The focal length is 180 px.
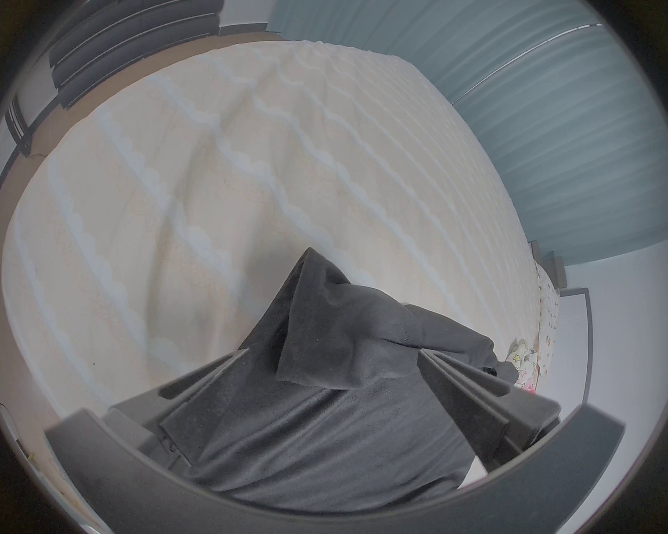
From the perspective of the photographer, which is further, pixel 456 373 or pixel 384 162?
pixel 384 162

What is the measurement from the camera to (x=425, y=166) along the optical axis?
270 mm

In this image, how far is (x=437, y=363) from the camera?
2.84 inches

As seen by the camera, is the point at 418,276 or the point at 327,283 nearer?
the point at 327,283

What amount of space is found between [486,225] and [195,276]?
569 mm

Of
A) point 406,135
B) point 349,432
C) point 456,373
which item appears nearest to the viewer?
point 456,373

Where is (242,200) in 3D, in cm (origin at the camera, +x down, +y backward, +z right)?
(-5.3, -13.0, -7.3)

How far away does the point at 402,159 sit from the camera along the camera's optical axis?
241 mm

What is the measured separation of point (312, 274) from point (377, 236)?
0.089m

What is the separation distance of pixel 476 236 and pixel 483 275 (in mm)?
83

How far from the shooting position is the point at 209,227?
116 mm

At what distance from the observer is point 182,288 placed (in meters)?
0.102

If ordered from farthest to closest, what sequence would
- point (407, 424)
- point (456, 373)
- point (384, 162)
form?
1. point (384, 162)
2. point (407, 424)
3. point (456, 373)

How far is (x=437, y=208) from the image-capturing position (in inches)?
10.12

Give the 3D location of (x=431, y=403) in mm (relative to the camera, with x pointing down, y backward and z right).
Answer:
(177, -180, 127)

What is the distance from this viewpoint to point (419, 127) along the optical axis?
0.309m

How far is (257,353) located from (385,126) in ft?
1.151

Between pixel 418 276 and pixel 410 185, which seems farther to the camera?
pixel 410 185

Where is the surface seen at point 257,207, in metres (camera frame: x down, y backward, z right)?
(-0.048, -0.135, -0.061)

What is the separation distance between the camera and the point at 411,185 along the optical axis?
0.235 metres

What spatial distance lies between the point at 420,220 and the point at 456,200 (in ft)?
0.529

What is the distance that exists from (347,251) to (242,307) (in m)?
0.101

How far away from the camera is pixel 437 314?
0.202 m
